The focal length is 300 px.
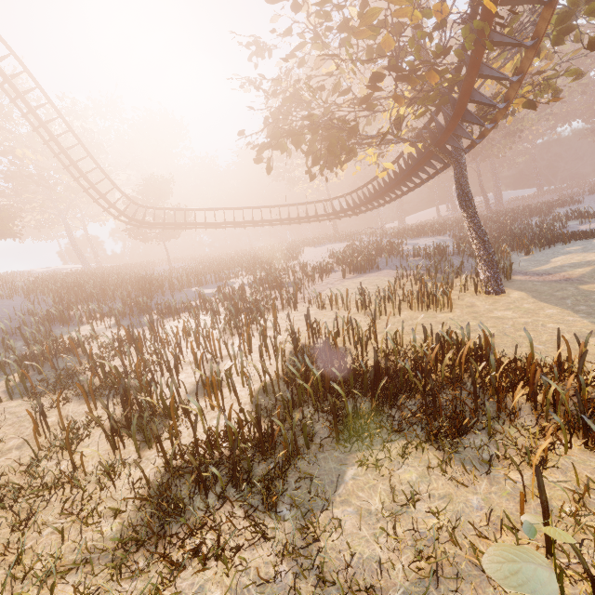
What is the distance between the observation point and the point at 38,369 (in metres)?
10.9

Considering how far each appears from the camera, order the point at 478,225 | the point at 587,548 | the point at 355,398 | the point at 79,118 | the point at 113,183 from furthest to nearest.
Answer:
the point at 79,118
the point at 113,183
the point at 478,225
the point at 355,398
the point at 587,548

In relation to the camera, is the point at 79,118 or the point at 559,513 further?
the point at 79,118

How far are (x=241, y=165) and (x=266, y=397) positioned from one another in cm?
8278

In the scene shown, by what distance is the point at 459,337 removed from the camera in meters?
9.67

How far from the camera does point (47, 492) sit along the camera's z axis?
5.75 metres

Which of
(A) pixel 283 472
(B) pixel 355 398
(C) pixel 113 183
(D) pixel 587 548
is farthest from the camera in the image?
(C) pixel 113 183

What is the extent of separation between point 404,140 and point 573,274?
33.4 ft

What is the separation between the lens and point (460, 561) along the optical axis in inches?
155

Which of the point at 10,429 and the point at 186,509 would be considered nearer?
the point at 186,509

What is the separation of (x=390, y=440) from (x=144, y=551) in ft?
14.9

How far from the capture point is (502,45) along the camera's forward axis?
8188 millimetres

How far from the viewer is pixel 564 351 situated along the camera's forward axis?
7938 mm

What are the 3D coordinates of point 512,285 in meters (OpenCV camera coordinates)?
(10.07, -0.54, 13.91)

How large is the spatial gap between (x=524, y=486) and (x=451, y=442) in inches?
56.8

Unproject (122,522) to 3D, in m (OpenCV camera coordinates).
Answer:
(-2.88, 3.71, 4.89)

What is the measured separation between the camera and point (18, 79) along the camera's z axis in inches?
1547

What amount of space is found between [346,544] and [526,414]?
4562 mm

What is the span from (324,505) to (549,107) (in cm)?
6693

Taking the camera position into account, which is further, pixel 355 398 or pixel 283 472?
pixel 355 398

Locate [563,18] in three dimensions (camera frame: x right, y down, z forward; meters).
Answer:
(7.81, -8.19, 8.72)

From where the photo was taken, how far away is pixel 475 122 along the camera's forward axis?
10711 millimetres

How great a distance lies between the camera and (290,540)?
13.9ft
